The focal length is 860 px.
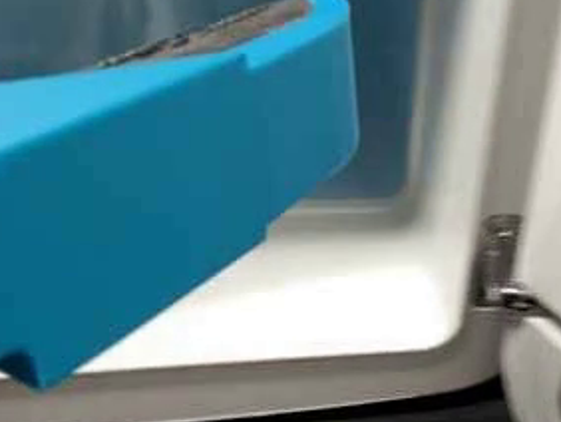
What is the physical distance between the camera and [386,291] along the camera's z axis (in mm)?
308

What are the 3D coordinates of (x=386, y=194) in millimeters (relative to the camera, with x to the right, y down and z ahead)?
(43, -7, 346)

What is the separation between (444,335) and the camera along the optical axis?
0.284 m

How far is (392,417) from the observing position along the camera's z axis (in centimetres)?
29.5

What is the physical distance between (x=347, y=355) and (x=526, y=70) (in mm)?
112

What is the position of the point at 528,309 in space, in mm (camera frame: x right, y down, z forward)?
(74, 30, 253)

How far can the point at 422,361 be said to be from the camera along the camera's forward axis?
0.286 meters

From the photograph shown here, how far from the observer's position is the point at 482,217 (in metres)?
0.255

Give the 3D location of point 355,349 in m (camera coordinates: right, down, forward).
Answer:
(0.025, 0.045, 0.285)

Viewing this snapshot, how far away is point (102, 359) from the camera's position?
0.953 feet

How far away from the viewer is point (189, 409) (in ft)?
0.970

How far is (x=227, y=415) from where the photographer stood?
0.297m

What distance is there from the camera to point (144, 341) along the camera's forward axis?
29.6cm
